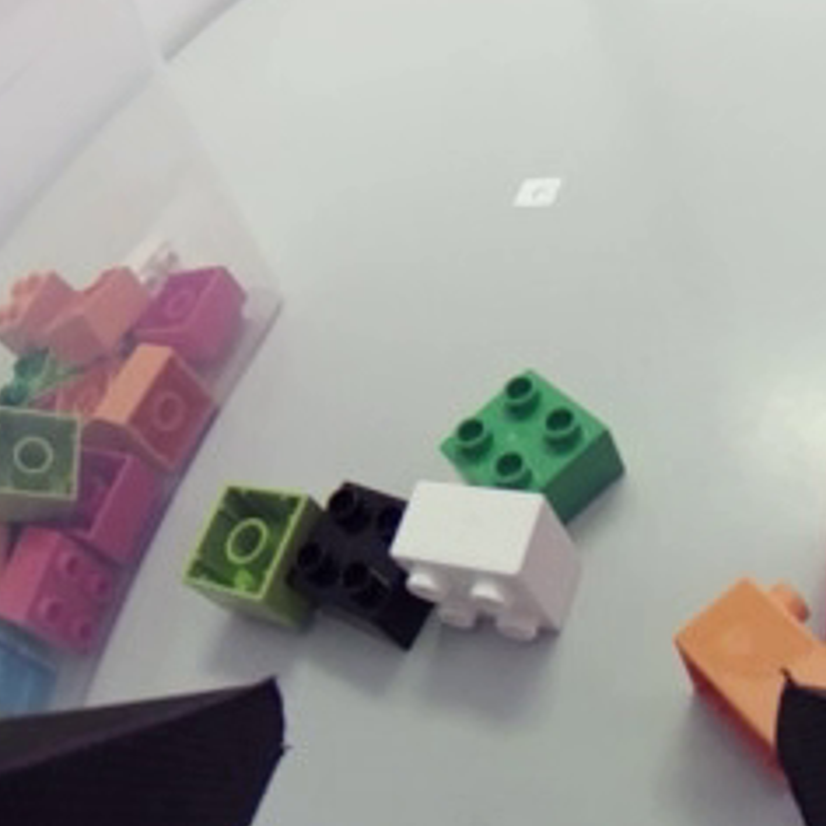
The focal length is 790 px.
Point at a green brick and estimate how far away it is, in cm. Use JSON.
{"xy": [533, 446], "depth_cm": 19.0}
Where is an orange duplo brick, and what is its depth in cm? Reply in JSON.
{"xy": [750, 645], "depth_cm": 13.6}
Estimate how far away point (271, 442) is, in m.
0.25
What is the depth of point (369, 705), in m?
0.19
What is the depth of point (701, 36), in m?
0.31
